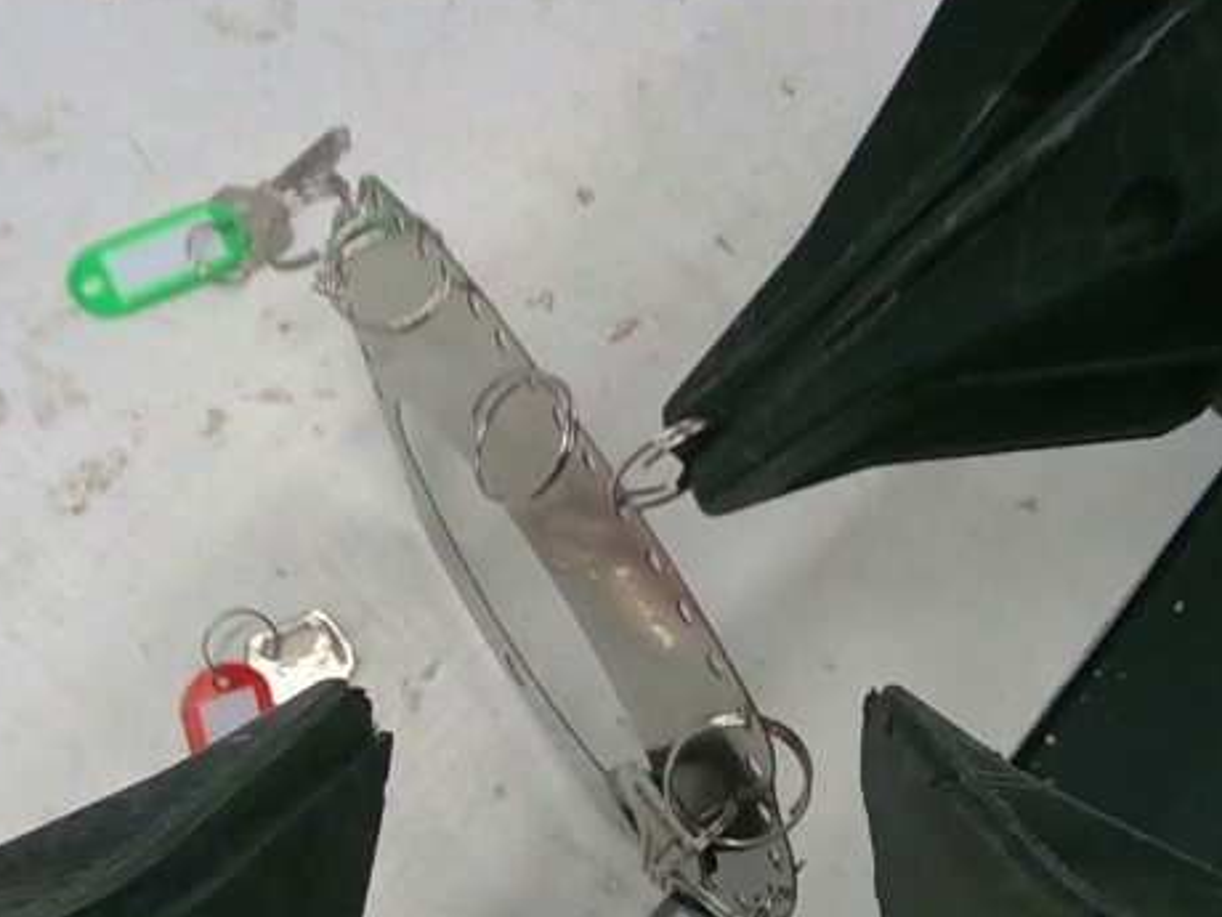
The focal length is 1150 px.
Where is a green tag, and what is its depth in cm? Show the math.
Pixel: (139, 267)
Opposite edges: (69, 293), (242, 226)
Size in the image = √((242 − 69)² + (293 − 226)²) = 186 px
Physical size ≈ 4.9 cm
Depth = focal length × physical size ÷ size in the image = 1150 × 4.9 ÷ 186 = 30.3 cm
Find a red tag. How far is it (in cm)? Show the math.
Pixel: (232, 679)
Opposite edges: (183, 721), (260, 675)
Size in the image = √((260 − 183)² + (721 − 675)²) = 90 px
Physical size ≈ 2.1 cm
Depth = focal length × physical size ÷ size in the image = 1150 × 2.1 ÷ 90 = 26.8 cm
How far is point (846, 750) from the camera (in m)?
0.300
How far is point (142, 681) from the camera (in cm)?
28.0
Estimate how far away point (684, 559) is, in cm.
30.9
